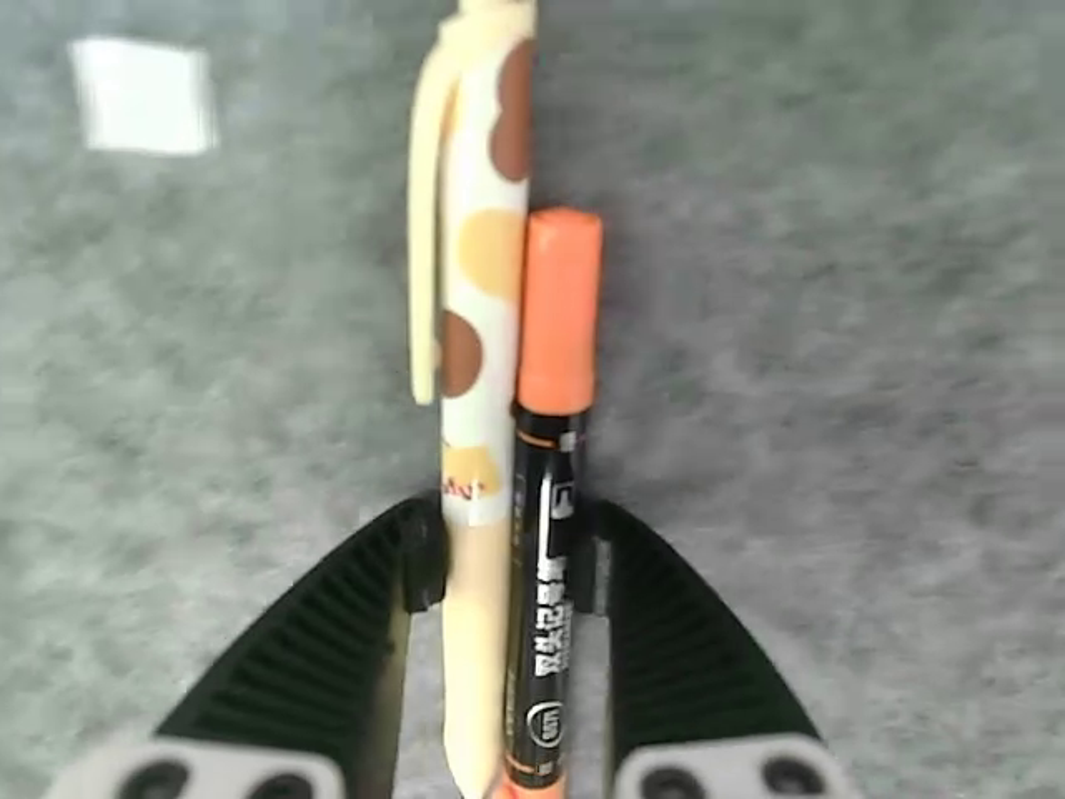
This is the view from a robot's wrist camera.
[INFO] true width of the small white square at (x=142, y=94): 1 in.
